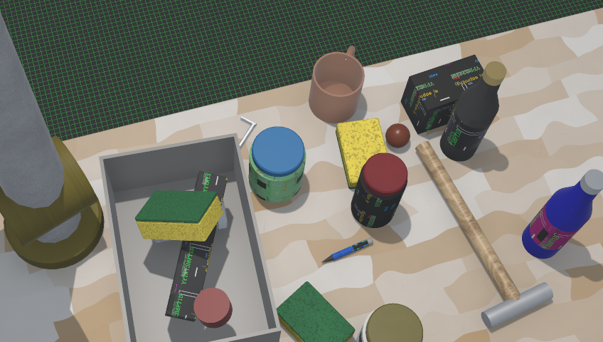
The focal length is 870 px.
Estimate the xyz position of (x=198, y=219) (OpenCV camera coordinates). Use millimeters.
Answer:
(-138, 64, 1166)

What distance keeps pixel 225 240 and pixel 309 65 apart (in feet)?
4.084

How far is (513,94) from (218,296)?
0.630 m

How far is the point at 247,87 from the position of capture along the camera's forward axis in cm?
244.9

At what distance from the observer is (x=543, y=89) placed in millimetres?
1482

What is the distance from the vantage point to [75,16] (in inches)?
98.82

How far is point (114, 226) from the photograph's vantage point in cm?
123.2

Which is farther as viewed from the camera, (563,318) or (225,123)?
(225,123)

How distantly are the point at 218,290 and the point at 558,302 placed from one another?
523 mm

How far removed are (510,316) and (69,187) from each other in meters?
0.661

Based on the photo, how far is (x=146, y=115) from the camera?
7.840 ft

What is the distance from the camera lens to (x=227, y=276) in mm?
1300

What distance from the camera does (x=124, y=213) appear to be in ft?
4.368

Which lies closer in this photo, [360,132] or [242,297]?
[242,297]

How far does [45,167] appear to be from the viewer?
107.5cm

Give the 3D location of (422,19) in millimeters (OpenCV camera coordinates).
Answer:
(361, -449, 2588)
